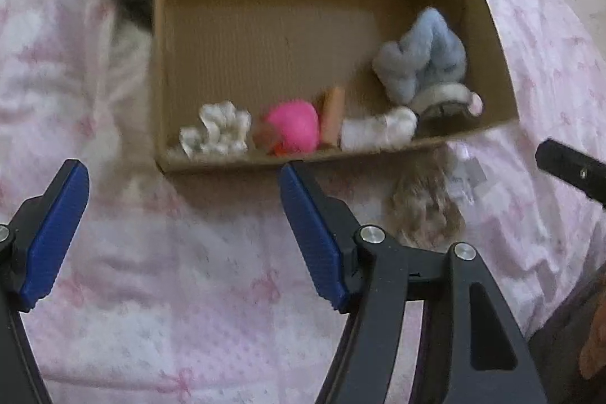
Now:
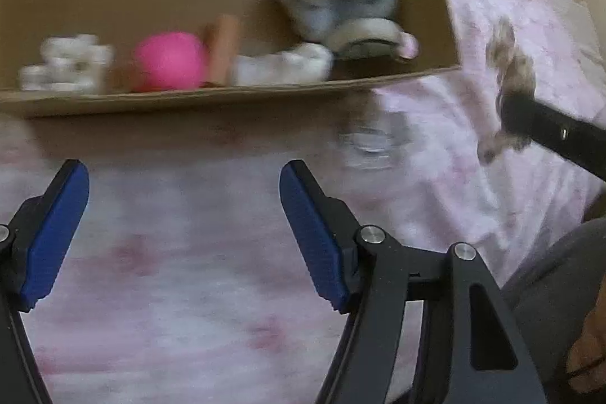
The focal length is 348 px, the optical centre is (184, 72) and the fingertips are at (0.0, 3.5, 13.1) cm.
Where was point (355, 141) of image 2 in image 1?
[439, 188]
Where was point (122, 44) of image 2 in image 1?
[254, 111]
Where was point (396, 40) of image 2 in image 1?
[467, 101]
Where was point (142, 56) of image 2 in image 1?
[272, 122]
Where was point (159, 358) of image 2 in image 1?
[282, 372]
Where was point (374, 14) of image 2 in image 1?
[449, 80]
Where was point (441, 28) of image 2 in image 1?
[502, 89]
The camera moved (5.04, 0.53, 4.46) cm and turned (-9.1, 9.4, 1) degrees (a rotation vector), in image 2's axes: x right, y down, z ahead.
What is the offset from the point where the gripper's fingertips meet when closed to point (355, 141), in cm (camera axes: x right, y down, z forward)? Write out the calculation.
In image 1: (439, 188)
Lens distortion: too large to triangulate
Depth by eye ≈ 21.9 cm
Right of the camera ≈ 12.0 cm
Down from the camera ≈ 4.8 cm
From the fingertips = (right, down, depth) − fingertips = (12.0, 4.8, 21.9) − (0.0, 3.5, 13.1) = (12.0, 1.3, 8.8) cm
Would closing now pinch that exact spot? no
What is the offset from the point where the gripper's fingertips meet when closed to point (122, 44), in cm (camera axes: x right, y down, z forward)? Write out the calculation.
In image 1: (254, 111)
Lens distortion: small
With the camera's turn undone = (254, 111) rotated by (9.1, -9.4, -1) degrees = (196, 55)
Shift in x = 196 − 122 = 74 px
Pixels from centre = 196 − 184 = 12 px
Depth = (focal length × move right − pixels from centre × move ahead) ÷ shift = (348 × 5.04 − 12 × 4.46) ÷ 74 = (1753.92 − 53.52) ÷ 74 = 1700.4 ÷ 74 = 23.0 cm
Right of the camera = (x − centre x) × depth ÷ focal length = (122 − 184) × 23.0 ÷ 348 = -4.1 cm
Down from the camera = (y − centre y) × depth ÷ focal length = (44 − 72) × 23.0 ÷ 348 = -1.9 cm
From the fingertips = (right, down, depth) − fingertips = (-4.1, -1.9, 23.0) − (0.0, 3.5, 13.1) = (-4.1, -5.4, 9.9) cm
Would closing now pinch that exact spot? no
